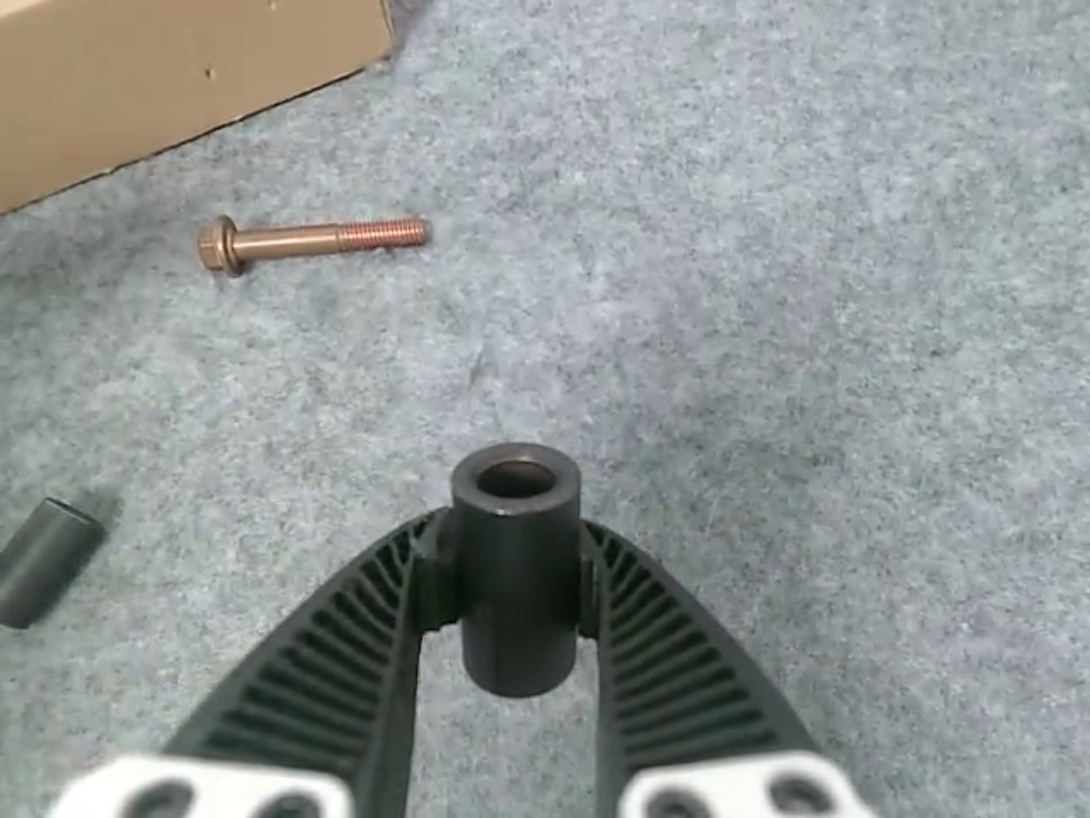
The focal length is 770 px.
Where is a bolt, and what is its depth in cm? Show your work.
Position in the image: (225, 247)
Edges: (198, 246), (382, 248)
Size in the image = sqrt((382 - 198)**2 + (248 - 246)**2) = 184 px
Physical size ~ 6.0 cm
Distance = focal length * physical size / size in the image = 770 * 6.0 / 184 = 25.1 cm
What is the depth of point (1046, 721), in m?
0.205
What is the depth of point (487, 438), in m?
0.243
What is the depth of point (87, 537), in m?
0.228
